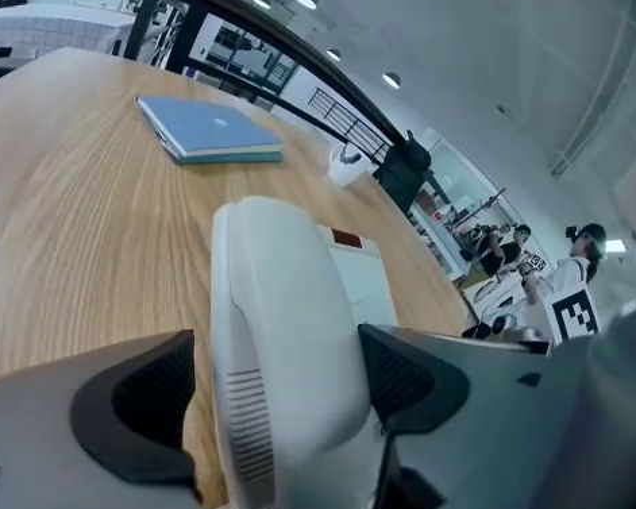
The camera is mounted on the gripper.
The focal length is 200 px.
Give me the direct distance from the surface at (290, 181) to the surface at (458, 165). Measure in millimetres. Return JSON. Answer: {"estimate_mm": 5821}
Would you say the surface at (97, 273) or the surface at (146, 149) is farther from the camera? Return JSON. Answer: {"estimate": "surface at (146, 149)"}
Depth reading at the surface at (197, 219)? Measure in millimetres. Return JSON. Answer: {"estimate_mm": 163}
